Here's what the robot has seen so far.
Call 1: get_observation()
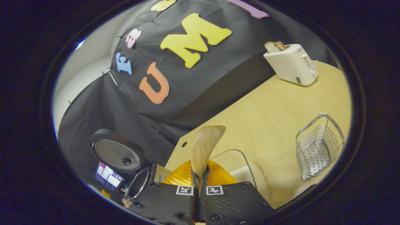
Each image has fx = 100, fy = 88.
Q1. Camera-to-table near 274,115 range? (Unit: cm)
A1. I'd say 29.2 centimeters.

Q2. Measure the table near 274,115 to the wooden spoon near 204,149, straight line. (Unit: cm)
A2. They're about 32.8 centimeters apart.

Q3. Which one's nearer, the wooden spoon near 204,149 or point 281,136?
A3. The nearer one is the wooden spoon near 204,149.

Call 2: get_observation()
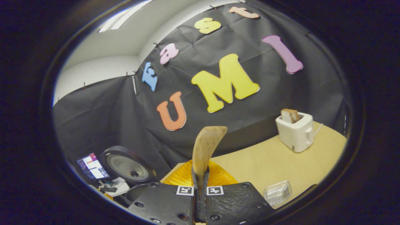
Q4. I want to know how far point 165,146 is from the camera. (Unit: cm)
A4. Depth: 97.9 centimeters.

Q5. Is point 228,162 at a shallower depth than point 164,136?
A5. yes

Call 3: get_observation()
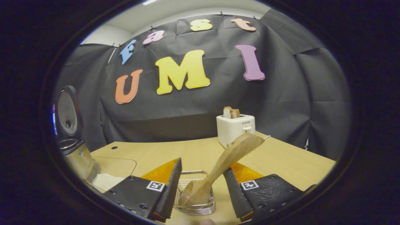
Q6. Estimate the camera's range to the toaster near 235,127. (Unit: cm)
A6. It's roughly 37.0 centimeters from the lens.

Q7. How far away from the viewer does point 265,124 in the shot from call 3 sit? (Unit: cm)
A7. The depth is 57.8 centimeters.

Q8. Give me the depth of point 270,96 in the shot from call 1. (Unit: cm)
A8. 37.3 centimeters, roughly.

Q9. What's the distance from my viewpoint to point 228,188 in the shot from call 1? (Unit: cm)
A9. Depth: 6.6 centimeters.

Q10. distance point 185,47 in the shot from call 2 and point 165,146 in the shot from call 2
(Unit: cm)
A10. Close to 102.4 centimeters.

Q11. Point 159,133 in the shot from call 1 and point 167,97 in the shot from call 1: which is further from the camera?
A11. Point 159,133 in the shot from call 1 is further.

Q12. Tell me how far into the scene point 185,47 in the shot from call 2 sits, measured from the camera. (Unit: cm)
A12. Looks like 58.0 centimeters.

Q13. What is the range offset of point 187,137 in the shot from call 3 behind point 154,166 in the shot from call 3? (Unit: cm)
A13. Close to 31.4 centimeters.

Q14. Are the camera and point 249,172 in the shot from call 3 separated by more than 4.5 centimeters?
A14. yes

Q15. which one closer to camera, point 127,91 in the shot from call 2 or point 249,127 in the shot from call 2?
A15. Point 249,127 in the shot from call 2, by the look of it.

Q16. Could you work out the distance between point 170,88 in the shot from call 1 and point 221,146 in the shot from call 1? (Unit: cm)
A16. Estimated: 52.3 centimeters.

